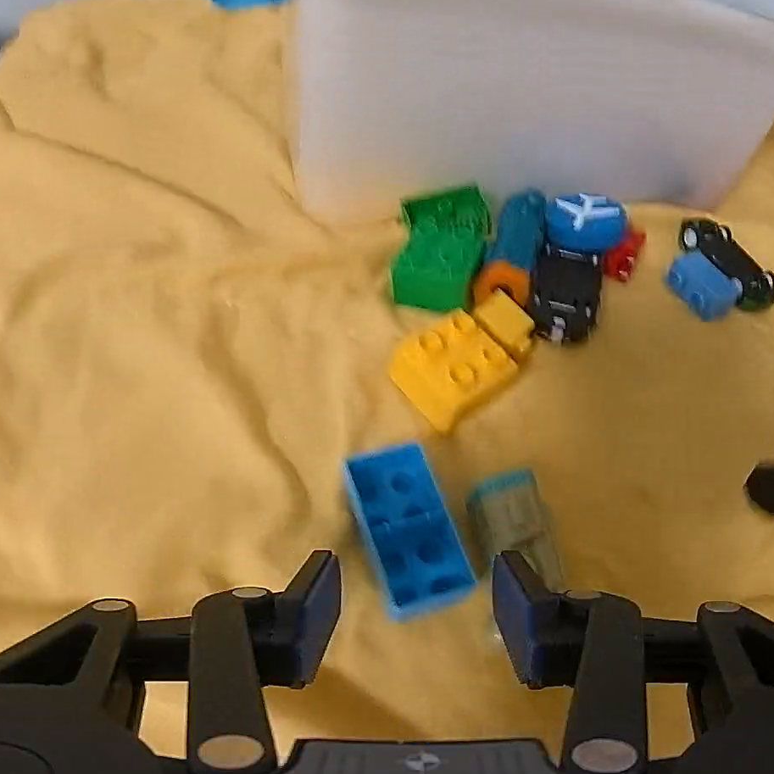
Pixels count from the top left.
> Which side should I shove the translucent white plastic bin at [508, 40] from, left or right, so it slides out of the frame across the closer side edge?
Left.
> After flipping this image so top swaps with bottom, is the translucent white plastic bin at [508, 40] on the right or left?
Right.
